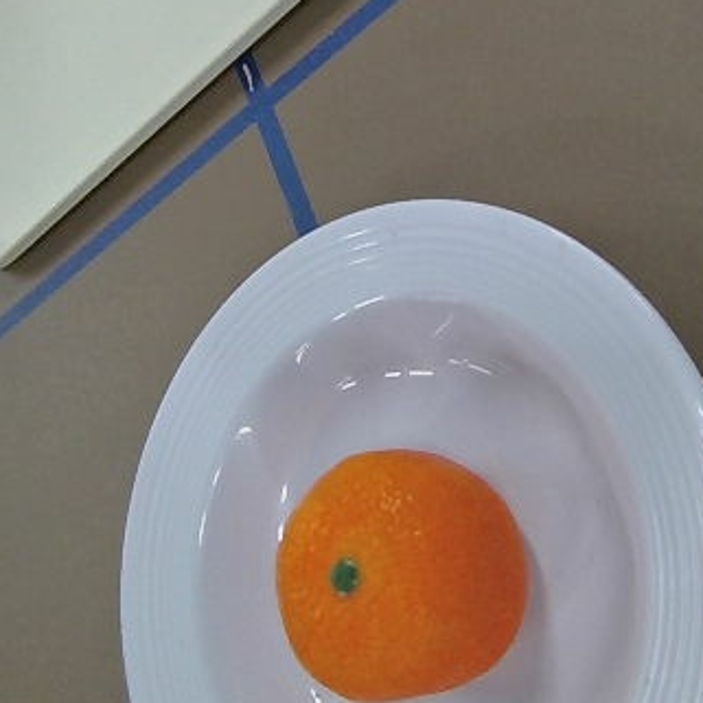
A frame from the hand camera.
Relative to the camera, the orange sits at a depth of 27.2cm.
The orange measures 7.1cm across.
